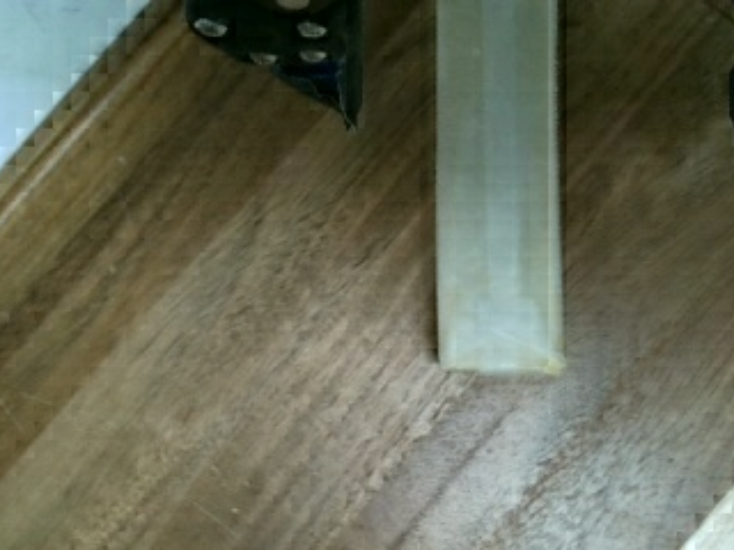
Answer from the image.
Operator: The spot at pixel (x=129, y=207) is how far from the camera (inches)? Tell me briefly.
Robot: About 8.8 inches.
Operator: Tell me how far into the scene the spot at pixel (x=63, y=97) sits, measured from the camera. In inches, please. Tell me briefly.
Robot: Looks like 9.0 inches.
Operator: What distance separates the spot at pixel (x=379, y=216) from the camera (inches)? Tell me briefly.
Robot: The spot at pixel (x=379, y=216) sits about 8.4 inches away.
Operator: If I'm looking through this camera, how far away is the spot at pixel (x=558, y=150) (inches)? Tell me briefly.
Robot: It's about 7.6 inches away.
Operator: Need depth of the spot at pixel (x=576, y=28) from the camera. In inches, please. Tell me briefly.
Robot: Approximately 8.3 inches.
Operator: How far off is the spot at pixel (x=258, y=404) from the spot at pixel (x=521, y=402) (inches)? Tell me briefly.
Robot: I get 3.1 inches.
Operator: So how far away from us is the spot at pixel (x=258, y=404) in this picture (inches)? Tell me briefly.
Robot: About 8.4 inches.
